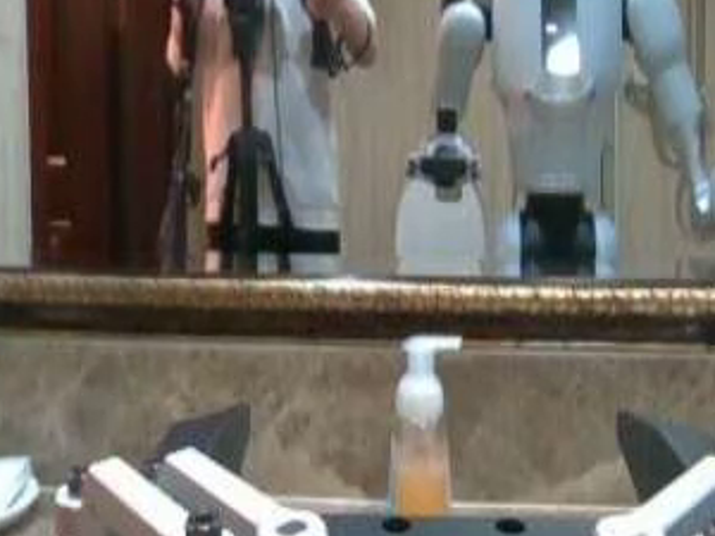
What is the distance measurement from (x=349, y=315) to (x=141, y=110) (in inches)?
54.63

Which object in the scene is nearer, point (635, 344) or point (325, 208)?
point (635, 344)

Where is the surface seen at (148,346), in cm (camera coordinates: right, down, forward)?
(-21.3, 5.8, 80.6)

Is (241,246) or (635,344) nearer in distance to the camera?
(635,344)

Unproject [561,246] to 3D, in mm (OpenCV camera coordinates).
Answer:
(349, -29, 1325)

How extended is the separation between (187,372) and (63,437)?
13.8 centimetres

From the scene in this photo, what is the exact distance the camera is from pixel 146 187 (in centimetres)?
203.1

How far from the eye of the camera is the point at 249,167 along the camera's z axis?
1788 mm

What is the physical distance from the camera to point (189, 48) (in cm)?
175.4

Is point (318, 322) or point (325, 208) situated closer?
point (318, 322)

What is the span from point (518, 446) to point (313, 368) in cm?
21.5

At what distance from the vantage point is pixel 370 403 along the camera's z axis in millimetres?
794

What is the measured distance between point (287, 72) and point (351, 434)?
1117mm

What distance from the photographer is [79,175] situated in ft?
6.663

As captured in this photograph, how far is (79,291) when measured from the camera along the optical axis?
0.791 meters

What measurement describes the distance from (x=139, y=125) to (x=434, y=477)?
154.0cm

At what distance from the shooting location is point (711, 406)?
0.770 m

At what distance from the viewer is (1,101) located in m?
1.314

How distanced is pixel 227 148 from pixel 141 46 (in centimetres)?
40.2

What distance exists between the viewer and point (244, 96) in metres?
1.775

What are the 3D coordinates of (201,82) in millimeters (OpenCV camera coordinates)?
(-366, -326, 1792)
